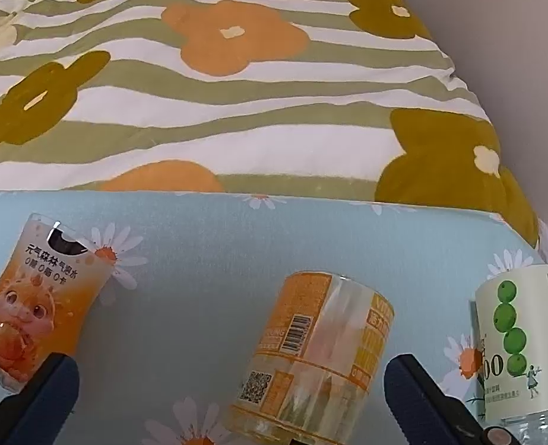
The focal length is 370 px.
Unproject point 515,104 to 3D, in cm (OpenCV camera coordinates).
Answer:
(54.1, -26.9, 64.8)

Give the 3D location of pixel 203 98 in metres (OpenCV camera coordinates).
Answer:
(-0.108, -0.201, 0.558)

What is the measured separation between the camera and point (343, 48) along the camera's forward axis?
654mm

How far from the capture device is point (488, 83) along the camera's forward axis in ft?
2.41

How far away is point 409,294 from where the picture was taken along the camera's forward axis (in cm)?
22.3

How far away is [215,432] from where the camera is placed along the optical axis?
0.17 m

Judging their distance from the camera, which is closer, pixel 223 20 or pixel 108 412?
pixel 108 412

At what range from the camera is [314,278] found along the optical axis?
164 mm

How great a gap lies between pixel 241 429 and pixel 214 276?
0.10m

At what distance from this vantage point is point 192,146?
426mm

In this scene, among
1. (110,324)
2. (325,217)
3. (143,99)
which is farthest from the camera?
(143,99)

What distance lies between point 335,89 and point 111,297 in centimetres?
49.7

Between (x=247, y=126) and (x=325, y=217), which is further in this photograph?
(x=247, y=126)

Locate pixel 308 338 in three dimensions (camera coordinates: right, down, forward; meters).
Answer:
(0.015, 0.048, 0.146)

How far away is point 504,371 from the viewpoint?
16.2cm

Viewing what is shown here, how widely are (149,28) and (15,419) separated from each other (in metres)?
0.71

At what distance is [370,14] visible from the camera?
2.418 ft

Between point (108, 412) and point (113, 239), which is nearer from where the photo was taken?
point (108, 412)

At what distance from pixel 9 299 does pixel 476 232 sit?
1.016 ft

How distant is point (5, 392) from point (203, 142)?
34.3cm

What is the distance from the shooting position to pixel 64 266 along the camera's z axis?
15.6cm

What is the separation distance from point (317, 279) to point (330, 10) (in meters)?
0.79

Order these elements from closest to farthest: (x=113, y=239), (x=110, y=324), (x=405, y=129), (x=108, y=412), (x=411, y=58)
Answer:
(x=108, y=412)
(x=110, y=324)
(x=113, y=239)
(x=405, y=129)
(x=411, y=58)
